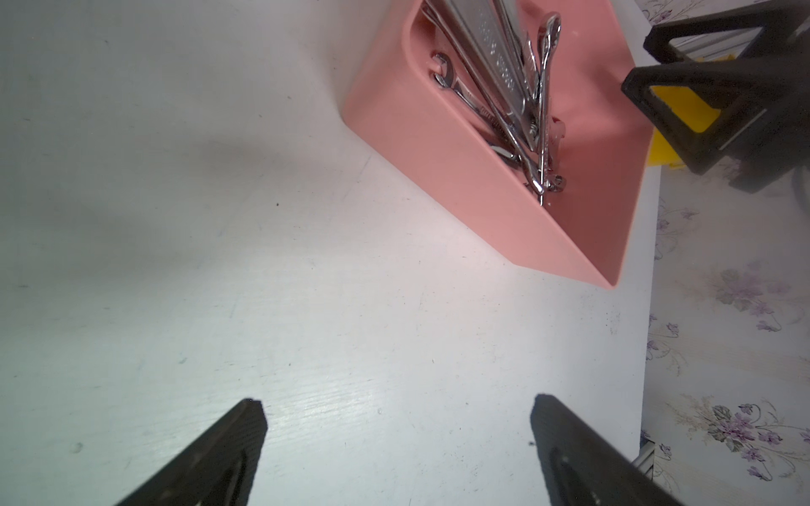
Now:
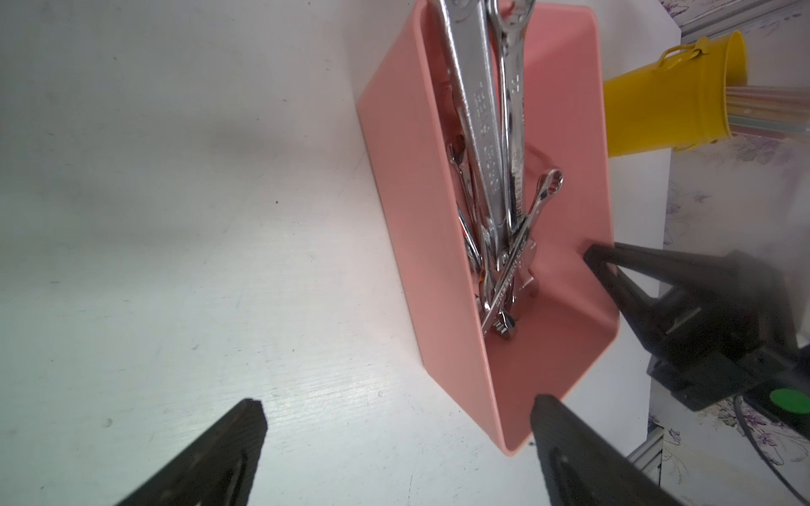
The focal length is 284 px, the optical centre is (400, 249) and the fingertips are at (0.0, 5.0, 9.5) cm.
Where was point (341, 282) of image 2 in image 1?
[342, 291]
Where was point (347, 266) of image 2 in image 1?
[350, 274]
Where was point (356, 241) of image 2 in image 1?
[359, 249]
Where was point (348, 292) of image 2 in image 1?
[349, 302]
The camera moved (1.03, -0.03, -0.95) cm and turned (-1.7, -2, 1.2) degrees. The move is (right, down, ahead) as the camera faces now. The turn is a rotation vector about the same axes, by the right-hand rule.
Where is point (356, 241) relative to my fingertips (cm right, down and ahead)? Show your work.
Same point in image 1: (359, 249)
Lens distortion: small
Without the rotation = (359, 249) rotated by (1.7, 2, -1.2) degrees = (369, 241)
Shift in x = 369 - 356 = 13 px
Pixels from centre = 369 - 400 = -31 px
Depth = (focal length * move right - pixels from centre * move ahead) / shift = (284 * 1.03 - (-31) * (-0.95)) / 13 = (292.52 - 29.45) / 13 = 263.07 / 13 = 20.2 cm
Right of the camera = (x - centre x) * depth / focal length = (356 - 400) * 20.2 / 284 = -3.1 cm
Down from the camera = (y - centre y) * depth / focal length = (241 - 249) * 20.2 / 284 = -0.6 cm
From the fingertips = (right, down, depth) - fingertips = (-3.1, -0.6, 20.2) - (0.0, 5.0, 9.5) = (-3.1, -5.6, 10.7) cm
Would the fingertips close on that exact spot? no
